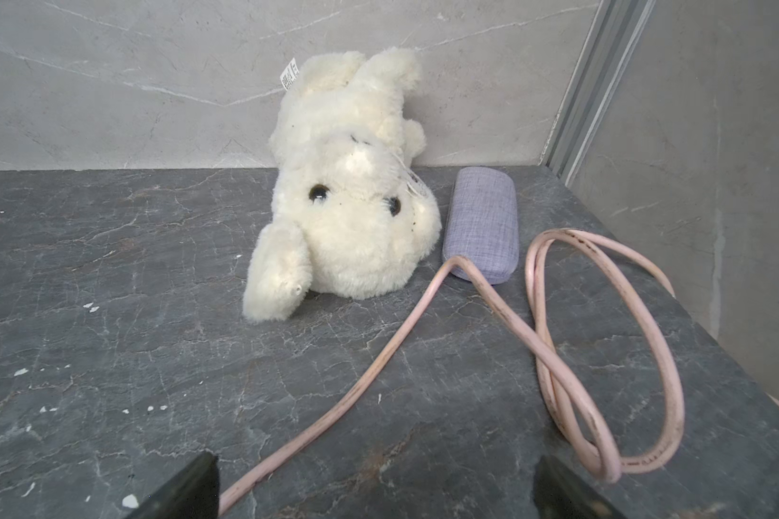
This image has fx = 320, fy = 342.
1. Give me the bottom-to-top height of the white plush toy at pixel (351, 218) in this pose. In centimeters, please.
11.8 centimeters
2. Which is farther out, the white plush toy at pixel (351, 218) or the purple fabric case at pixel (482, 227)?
the purple fabric case
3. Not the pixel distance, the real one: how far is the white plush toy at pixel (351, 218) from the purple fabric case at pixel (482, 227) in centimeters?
11.8 centimeters
